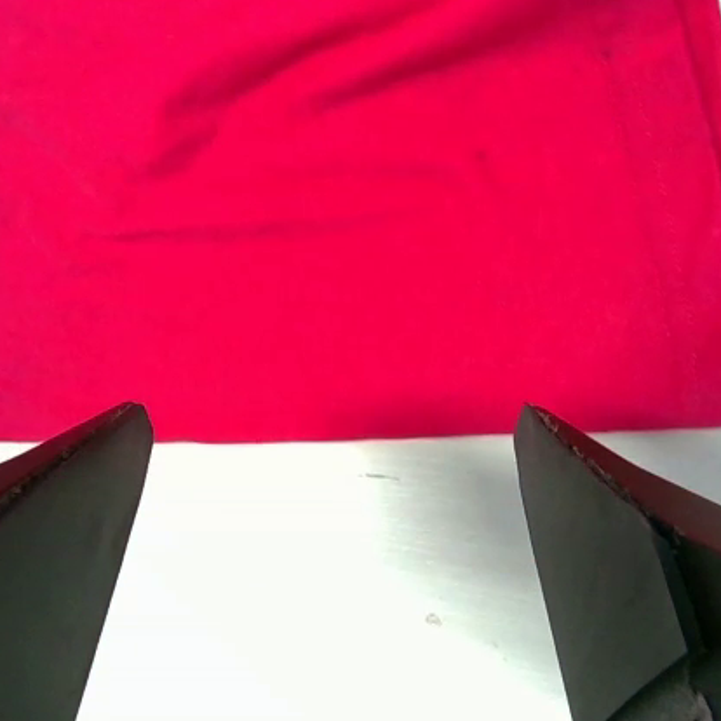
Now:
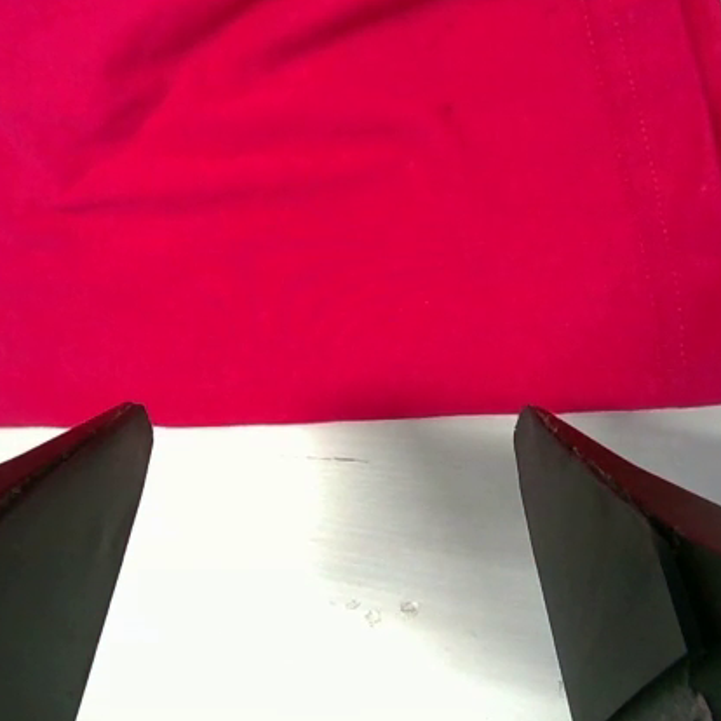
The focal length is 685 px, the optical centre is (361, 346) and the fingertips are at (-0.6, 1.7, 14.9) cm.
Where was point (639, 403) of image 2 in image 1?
[656, 424]
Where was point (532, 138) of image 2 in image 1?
[557, 183]
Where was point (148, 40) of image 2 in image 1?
[203, 86]
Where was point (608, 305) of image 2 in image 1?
[626, 334]
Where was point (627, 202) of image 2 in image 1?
[644, 242]
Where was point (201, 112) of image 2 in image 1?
[248, 152]
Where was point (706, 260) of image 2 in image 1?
[716, 294]
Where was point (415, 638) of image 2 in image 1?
[440, 648]
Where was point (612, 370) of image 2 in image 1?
[629, 392]
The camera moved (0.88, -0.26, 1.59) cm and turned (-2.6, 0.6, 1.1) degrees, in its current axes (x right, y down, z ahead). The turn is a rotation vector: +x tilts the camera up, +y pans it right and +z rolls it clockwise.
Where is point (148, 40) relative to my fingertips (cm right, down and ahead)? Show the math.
In image 1: (203, 86)
Lens distortion: small
With the camera's turn undone = (203, 86) rotated by (2.6, -0.6, -1.1) degrees = (187, 52)
Disparity in x = 187 − 148 = 39 px
Pixels from centre = 187 − 361 = -174 px
Depth = (focal length × move right − pixels from centre × move ahead) / disparity = (685 × 0.88 − (-174) × 1.59) / 39 = (602.8 − (-276.66)) / 39 = 879.46 / 39 = 22.6 cm
Right of the camera = (x − centre x) × depth / focal length = (148 − 361) × 22.6 / 685 = -7.0 cm
Down from the camera = (y − centre y) × depth / focal length = (40 − 346) × 22.6 / 685 = -10.1 cm
Offset = (right, down, depth) − fingertips = (-7.0, -10.1, 22.6) − (-0.6, 1.7, 14.9) = (-6.4, -11.8, 7.7) cm
Would the fingertips close on that exact spot? no
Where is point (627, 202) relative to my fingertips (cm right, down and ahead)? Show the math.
In image 1: (644, 242)
Lens distortion: small
With the camera's turn undone = (644, 242) rotated by (2.6, -0.6, -1.1) degrees = (636, 205)
Disparity in x = 636 − 627 = 9 px, too small to triangulate
Estimated depth ≈ 16.3 cm
Right of the camera = (x − centre x) × depth / focal length = (627 − 361) × 16.3 / 685 = 6.3 cm
Down from the camera = (y − centre y) × depth / focal length = (202 − 346) × 16.3 / 685 = -3.4 cm
Offset = (right, down, depth) − fingertips = (6.3, -3.4, 16.3) − (-0.6, 1.7, 14.9) = (6.9, -5.1, 1.4) cm
Would the fingertips close on that exact spot? no
